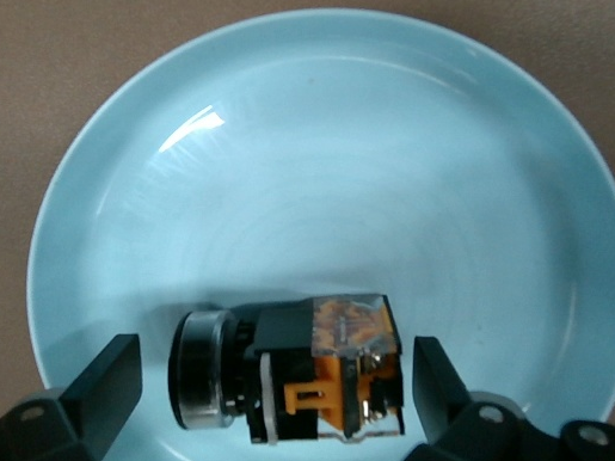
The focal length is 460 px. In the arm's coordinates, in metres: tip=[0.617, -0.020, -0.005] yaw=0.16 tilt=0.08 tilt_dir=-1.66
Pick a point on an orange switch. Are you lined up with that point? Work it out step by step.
Orange switch: pixel (302, 367)
Spot straight below the gripper: (276, 361)
Gap right in the image ≈ 0.011 m
Gap up in the image ≈ 0.017 m
Image right, in the arm's axes = (cos(yaw), sin(yaw)) = (cos(0.16), sin(0.16)) = (0.987, 0.159)
Image up, in the arm's axes = (-sin(yaw), cos(yaw)) = (-0.159, 0.987)
Move = gap right × image right + gap up × image up = 0.011 × (0.987, 0.159) + 0.017 × (-0.159, 0.987) = (0.008, 0.019) m
Goal = tip + move = (0.617, -0.020) + (0.008, 0.019) = (0.625, -0.001) m
Distance to move = √(0.008² + 0.019²) = 0.021 m
Lined up (within 0.02 m)? 0.021 ≥ 0.02, so no
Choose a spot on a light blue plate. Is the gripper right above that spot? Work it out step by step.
Light blue plate: pixel (339, 134)
Spot straight below the gripper: (276, 361)
Gap right in the image ≈ 0.022 m
Gap up in the image ≈ 0.081 m
Image right, in the arm's axes = (cos(yaw), sin(yaw)) = (cos(0.16), sin(0.16)) = (0.987, 0.159)
Image up, in the arm's axes = (-sin(yaw), cos(yaw)) = (-0.159, 0.987)
Move = gap right × image right + gap up × image up = 0.022 × (0.987, 0.159) + 0.081 × (-0.159, 0.987) = (0.009, 0.083) m
Goal = tip + move = (0.617, -0.020) + (0.009, 0.083) = (0.626, 0.063) m
Distance to move = √(0.009² + 0.083²) = 0.083 m
Lined up (within 0.02 m)? 0.083 ≥ 0.02, so no
